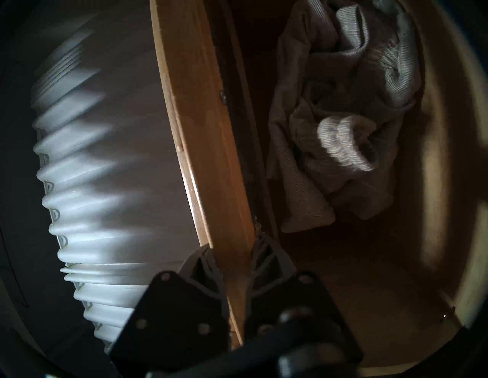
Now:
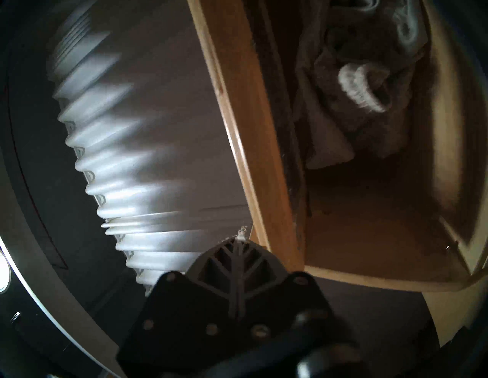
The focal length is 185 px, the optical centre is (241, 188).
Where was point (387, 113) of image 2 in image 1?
[373, 172]
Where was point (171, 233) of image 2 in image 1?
[133, 287]
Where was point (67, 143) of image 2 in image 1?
[38, 176]
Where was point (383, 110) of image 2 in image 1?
[369, 168]
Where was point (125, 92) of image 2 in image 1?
[103, 133]
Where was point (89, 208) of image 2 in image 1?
[51, 247]
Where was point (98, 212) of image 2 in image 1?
[59, 254]
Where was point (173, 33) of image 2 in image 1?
[158, 82]
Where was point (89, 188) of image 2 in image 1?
[52, 227]
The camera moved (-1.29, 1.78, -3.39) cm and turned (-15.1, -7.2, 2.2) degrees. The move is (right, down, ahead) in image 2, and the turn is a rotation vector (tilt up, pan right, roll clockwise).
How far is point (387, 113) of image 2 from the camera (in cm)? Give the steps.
Same point in image 1: (373, 172)
Lens distortion: too large to triangulate
Estimated depth ≈ 16.8 cm
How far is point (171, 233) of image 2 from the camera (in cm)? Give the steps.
Same point in image 1: (133, 287)
Lens distortion: too large to triangulate
Estimated depth ≈ 141.9 cm
